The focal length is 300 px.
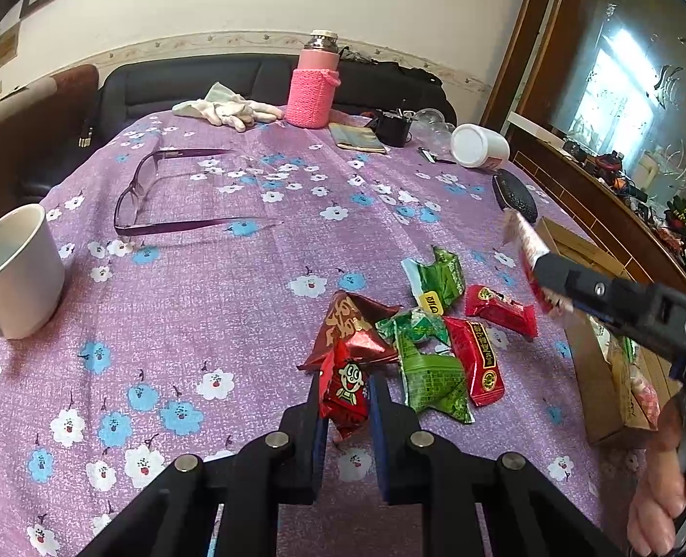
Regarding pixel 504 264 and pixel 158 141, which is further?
pixel 158 141

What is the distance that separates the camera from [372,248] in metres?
0.25

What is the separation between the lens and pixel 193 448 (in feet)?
0.38

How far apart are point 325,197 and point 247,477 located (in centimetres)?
27.3

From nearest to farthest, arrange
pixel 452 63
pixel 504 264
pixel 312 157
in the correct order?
pixel 504 264 → pixel 312 157 → pixel 452 63

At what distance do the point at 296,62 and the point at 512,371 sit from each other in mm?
1505

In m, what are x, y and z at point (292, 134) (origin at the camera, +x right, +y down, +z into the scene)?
(-0.082, -0.236, 0.443)

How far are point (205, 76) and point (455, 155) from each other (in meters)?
1.22

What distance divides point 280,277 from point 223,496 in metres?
0.16

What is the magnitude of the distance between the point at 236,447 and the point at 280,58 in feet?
5.08

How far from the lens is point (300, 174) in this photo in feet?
1.09

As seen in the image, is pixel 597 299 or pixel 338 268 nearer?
pixel 597 299

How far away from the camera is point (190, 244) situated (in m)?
0.22

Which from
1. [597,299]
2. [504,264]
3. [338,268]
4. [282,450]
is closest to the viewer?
[282,450]

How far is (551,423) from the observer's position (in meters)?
0.16

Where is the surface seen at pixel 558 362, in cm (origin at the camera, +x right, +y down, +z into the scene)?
(18.9, 7.0, 20.4)

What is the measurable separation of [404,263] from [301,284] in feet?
0.24

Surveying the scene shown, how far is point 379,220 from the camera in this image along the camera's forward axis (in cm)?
28.8

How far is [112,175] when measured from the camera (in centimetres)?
26.5

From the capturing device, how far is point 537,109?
1113 mm

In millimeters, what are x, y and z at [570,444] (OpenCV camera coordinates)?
(168, 118, 146)

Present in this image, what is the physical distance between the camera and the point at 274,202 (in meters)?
0.28

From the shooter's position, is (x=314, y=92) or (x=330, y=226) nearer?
(x=330, y=226)
